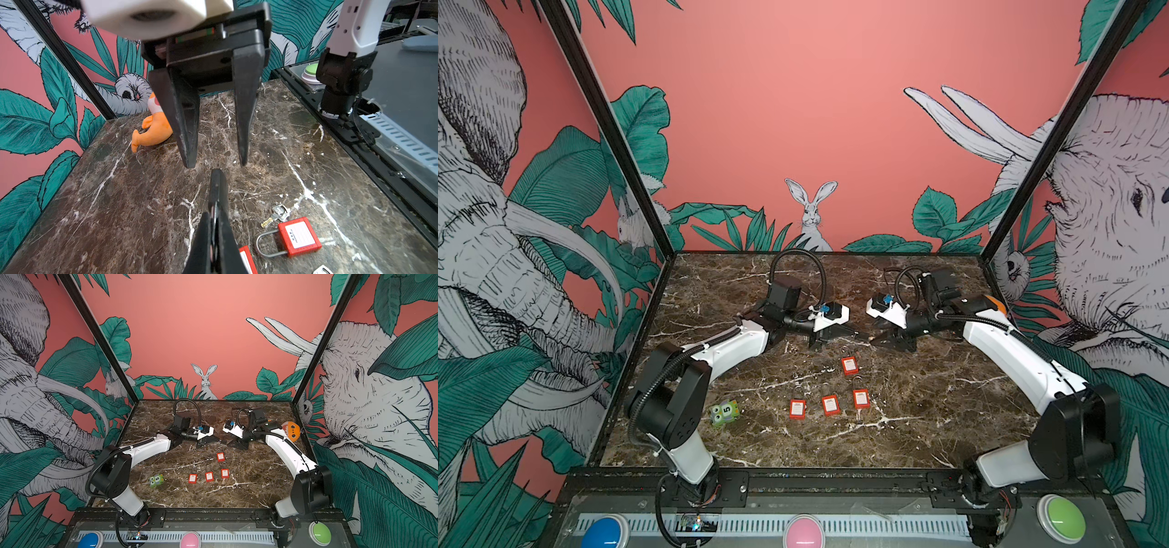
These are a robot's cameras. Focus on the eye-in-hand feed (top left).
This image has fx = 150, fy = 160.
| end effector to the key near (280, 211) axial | 11.7 cm |
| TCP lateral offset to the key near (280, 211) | Right: 11.6 cm |
